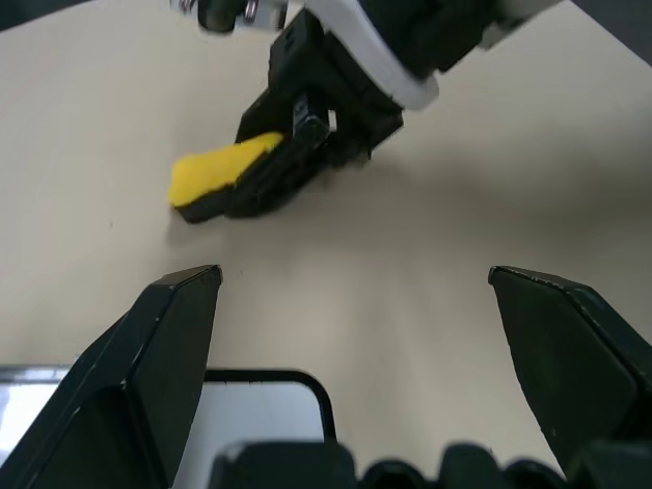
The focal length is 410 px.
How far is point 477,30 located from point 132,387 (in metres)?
0.161

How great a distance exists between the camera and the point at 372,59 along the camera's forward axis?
15.6 centimetres

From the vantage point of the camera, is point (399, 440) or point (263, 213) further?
point (263, 213)

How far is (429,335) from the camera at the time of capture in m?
0.171

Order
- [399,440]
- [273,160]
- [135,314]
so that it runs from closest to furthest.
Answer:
[135,314] < [399,440] < [273,160]

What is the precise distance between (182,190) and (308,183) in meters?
0.068

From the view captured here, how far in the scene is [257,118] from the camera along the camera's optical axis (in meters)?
0.216

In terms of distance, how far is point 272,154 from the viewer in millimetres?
192

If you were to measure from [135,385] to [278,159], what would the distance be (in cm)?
14.3

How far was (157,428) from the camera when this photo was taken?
0.065 meters

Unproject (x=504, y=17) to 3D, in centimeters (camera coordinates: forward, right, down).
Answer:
(15.1, 6.6, -8.5)

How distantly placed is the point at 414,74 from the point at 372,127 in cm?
3.0

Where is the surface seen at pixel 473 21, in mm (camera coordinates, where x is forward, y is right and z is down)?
(148, 54, -81)

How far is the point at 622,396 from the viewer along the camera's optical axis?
61 mm

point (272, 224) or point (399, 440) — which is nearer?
point (399, 440)

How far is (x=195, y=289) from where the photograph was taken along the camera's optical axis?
84 millimetres

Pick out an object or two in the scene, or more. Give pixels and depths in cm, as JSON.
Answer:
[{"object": "eraser", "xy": [215, 180], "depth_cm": 21.4}]

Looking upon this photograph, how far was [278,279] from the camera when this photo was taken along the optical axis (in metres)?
0.201
